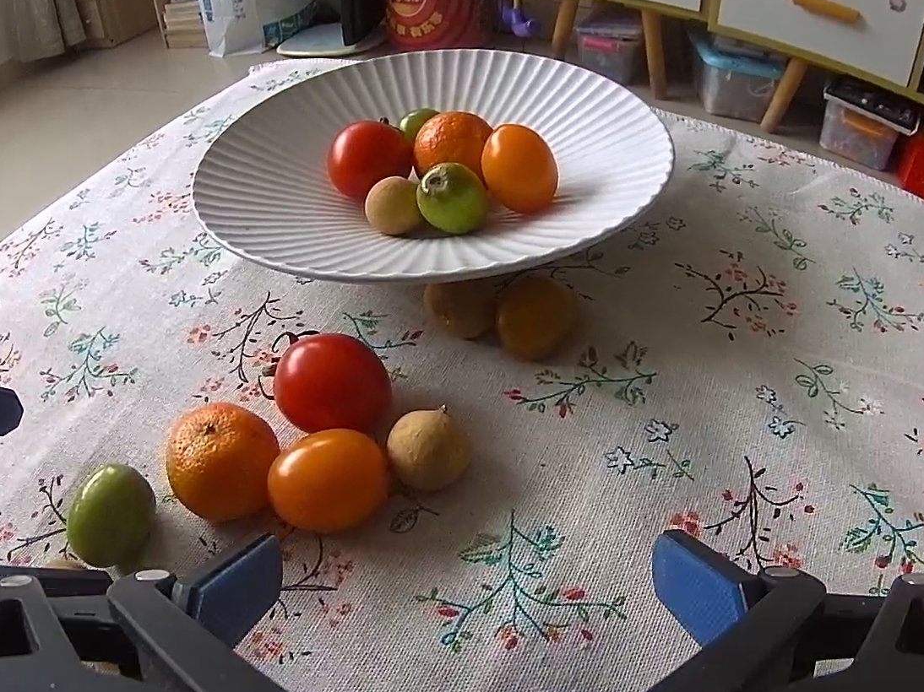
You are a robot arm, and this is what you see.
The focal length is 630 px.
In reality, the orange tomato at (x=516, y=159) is 0.030m wide.
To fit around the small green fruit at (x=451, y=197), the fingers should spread 0.030m.
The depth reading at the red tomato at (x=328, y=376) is 0.184m.
